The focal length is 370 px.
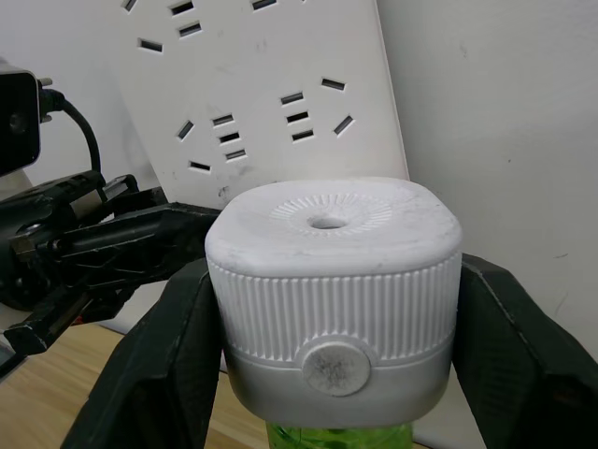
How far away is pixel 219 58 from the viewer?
0.111 metres

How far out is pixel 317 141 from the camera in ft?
0.387

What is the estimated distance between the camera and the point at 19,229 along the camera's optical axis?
13.2 centimetres

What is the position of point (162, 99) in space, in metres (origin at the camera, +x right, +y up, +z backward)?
(-0.045, 0.042, -0.118)

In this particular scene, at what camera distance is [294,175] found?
0.123 metres

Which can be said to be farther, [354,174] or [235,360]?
[354,174]

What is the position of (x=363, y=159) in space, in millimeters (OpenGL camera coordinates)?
(21, 22, -119)

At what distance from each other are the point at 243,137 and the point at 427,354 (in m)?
0.085

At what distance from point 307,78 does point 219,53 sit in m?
0.028

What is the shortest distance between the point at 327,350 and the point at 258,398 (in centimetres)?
2.2

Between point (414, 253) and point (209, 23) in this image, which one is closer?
point (414, 253)

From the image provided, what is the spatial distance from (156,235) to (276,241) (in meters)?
0.073

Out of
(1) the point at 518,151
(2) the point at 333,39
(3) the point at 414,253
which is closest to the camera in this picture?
(3) the point at 414,253

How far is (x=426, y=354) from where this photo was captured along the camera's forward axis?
0.072 m

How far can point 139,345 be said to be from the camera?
6.2 cm

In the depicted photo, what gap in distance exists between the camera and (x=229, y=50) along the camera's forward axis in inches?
4.30

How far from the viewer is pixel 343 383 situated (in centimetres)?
6.9

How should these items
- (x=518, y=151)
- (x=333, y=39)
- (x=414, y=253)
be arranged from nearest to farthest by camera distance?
(x=414, y=253)
(x=333, y=39)
(x=518, y=151)

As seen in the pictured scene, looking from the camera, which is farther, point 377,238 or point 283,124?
point 283,124

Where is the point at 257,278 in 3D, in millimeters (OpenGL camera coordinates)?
(-7, -9, -67)

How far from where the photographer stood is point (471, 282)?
0.252ft

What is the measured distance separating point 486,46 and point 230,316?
0.429 ft

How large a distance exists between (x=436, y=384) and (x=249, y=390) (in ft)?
0.130
